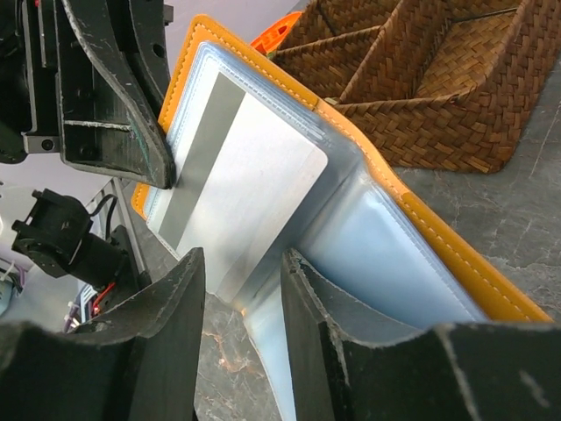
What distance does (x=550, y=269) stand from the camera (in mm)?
238

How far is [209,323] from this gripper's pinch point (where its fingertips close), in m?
0.249

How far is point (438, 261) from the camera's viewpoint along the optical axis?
10.2 cm

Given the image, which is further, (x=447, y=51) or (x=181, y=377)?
(x=447, y=51)

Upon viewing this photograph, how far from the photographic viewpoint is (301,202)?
12.3cm

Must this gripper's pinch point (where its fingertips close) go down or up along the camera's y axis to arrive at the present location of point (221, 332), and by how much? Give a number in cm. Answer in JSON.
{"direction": "down", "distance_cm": 9.9}

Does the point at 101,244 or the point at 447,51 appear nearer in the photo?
the point at 447,51

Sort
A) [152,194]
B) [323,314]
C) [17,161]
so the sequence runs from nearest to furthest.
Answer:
[323,314] < [152,194] < [17,161]

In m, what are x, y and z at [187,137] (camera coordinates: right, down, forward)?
(-0.037, -0.029, 0.147)

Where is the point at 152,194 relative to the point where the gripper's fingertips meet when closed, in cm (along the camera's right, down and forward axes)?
(-4.6, -2.5, 2.6)

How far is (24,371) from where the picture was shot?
0.103ft

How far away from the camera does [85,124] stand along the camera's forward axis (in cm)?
18.4

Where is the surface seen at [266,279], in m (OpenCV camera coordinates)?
(-0.005, 0.026, 0.144)

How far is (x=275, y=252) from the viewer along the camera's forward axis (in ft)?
0.449

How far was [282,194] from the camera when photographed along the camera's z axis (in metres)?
0.126

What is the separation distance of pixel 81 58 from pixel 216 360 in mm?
269

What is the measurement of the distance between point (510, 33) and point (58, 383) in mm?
305

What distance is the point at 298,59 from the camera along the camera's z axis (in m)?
0.439

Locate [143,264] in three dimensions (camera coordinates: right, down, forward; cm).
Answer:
(-18.9, 7.4, 50.6)

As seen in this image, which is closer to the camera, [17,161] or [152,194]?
[152,194]

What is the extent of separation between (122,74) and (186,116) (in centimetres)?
5.1

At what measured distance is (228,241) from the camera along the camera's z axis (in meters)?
0.146

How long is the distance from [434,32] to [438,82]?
0.058 m

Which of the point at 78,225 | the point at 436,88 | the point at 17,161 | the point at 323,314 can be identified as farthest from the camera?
the point at 78,225

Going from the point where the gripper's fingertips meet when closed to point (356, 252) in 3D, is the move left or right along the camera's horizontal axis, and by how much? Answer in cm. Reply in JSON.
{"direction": "right", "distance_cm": 3.8}

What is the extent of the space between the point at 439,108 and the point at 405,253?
0.625ft

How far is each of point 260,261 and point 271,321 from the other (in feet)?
0.075
